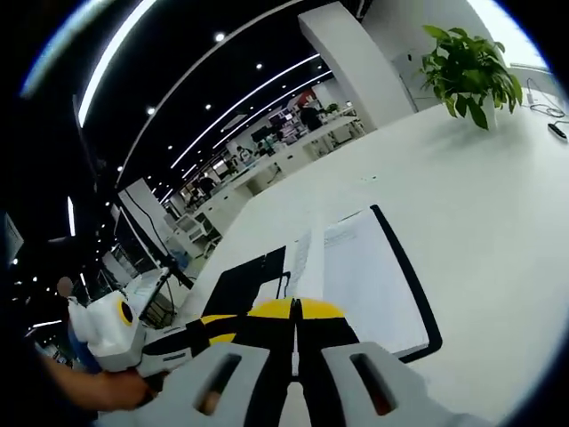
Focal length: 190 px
what is distance of pixel (217, 237) to the camera
1. 514.1 centimeters
2. 203.3 centimeters
3. 817.4 centimeters
4. 323.3 centimeters
4.
Taking depth into account, what's the distance between pixel (217, 237) and pixel (263, 241)?
1. 296.5 centimeters
2. 995.8 centimeters
3. 543.3 centimeters
1.
Of pixel (284, 213) and pixel (316, 259), which has the smaller depth?
1. pixel (316, 259)
2. pixel (284, 213)
1.
How far from the camera would you say pixel (411, 231) is?
1. 26.6 centimeters
2. 41.0 centimeters
3. 63.0 centimeters
4. 97.0 centimeters
1.
the depth at pixel (263, 241)?
1. 57.2 centimeters
2. 116.5 centimeters
3. 237.3 centimeters
1.
Please tell me the depth of pixel (384, 248) as seen from the camera.
1. 55.4 centimeters
2. 26.5 centimeters
2.
From this vantage point, how far off is pixel (399, 133)?
1. 573.7 centimeters
2. 136.5 centimeters
3. 66.6 centimeters
4. 279.9 centimeters
3.
How much distance lies between pixel (399, 133) and pixel (411, 231), point to point?
1. 100.3 centimeters
2. 62.4 centimeters
2.
